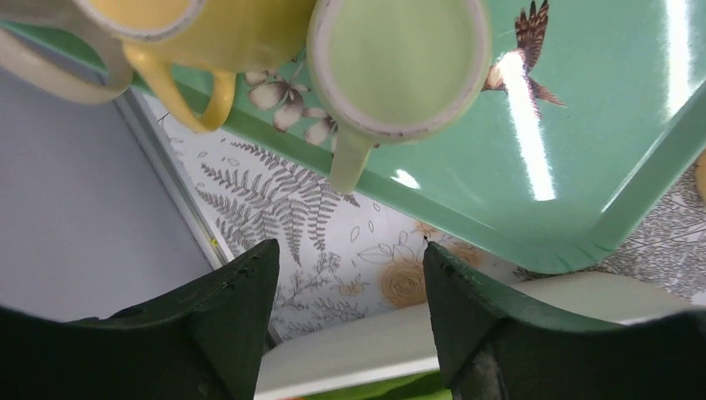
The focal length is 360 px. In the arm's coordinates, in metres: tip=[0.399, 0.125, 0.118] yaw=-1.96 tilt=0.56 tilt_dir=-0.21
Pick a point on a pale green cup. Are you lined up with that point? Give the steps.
Pale green cup: pixel (398, 52)
Where the gripper would land: (365, 191)
Gap right in the image ~ 0.017 m
Gap up in the image ~ 0.075 m
Image right, in the arm's axes = (cos(yaw), sin(yaw)) = (cos(-1.96), sin(-1.96)) = (-0.379, -0.925)
Image up, in the arm's axes = (-sin(yaw), cos(yaw)) = (0.925, -0.379)
Move = gap right * image right + gap up * image up = 0.017 * (-0.379, -0.925) + 0.075 * (0.925, -0.379) = (0.063, -0.044) m
New position = tip + move = (0.399, 0.125) + (0.063, -0.044) = (0.462, 0.081) m
Distance to move = sqrt(0.063**2 + (-0.044)**2) = 0.077 m
Lined up (within 0.02 m)? 0.077 >= 0.02, so no
